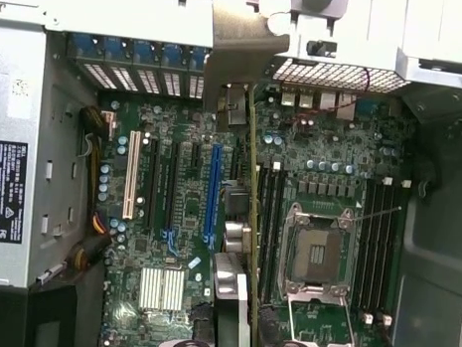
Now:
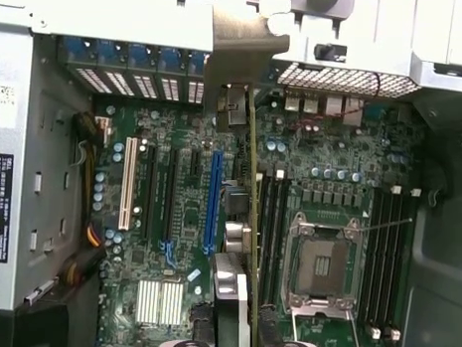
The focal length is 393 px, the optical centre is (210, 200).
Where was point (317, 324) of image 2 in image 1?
[312, 310]
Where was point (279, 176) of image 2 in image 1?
[276, 168]
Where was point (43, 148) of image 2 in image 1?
[53, 138]
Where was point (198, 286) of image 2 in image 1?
[198, 274]
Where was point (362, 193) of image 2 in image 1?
[355, 184]
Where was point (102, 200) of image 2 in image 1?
[107, 191]
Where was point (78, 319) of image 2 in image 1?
[86, 301]
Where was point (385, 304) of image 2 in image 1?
[377, 291]
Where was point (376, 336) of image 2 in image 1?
[368, 321]
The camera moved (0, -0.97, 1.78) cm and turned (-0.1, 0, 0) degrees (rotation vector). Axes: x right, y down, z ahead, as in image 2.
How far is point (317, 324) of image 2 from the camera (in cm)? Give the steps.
In image 1: (312, 310)
Lens distortion: small
With the camera's turn undone = (312, 310) rotated by (0.1, 0, 0) degrees = (312, 309)
Disparity in y = 309 - 324 = -15 px
Pixels from centre = 309 - 200 = 109 px
Depth = (focal length × move down - pixels from centre × move ahead) / disparity = (393 × (-0.97) - 109 × 1.78) / (-15) = (-381.21 - 194.02) / (-15) = -575.23 / (-15) = 38.3 cm
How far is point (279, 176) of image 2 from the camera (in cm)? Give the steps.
In image 1: (276, 168)
Lens distortion: small
With the camera's turn undone = (276, 168) rotated by (0.1, 0, 0) degrees = (276, 167)
Disparity in y = 167 - 176 = -9 px, too small to triangulate
Depth ≈ 36.3 cm
